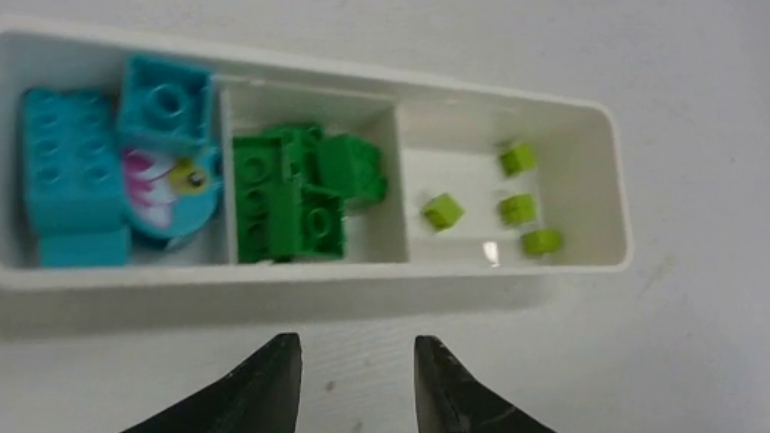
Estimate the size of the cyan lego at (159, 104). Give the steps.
True size ≈ 3.3 cm
Edge pixels: (122, 99), (213, 112)
Size in the image = sqrt((213 - 122)^2 + (112 - 99)^2) = 92 px
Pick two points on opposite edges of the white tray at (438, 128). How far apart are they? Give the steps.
True size ≈ 9.7 cm
Edge pixels: (300, 57), (300, 281)
Size in the image = 281 - 57 = 224 px
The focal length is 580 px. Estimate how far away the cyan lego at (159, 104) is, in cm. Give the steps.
Depth = focal length * true size / size in the image = 580 * 3.3 / 92 = 20.8 cm
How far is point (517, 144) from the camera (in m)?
0.363
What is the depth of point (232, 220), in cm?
24.8
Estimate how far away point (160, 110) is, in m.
0.228
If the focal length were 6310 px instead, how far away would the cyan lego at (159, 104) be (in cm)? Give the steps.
Depth = focal length * true size / size in the image = 6310 * 3.3 / 92 = 226.3 cm
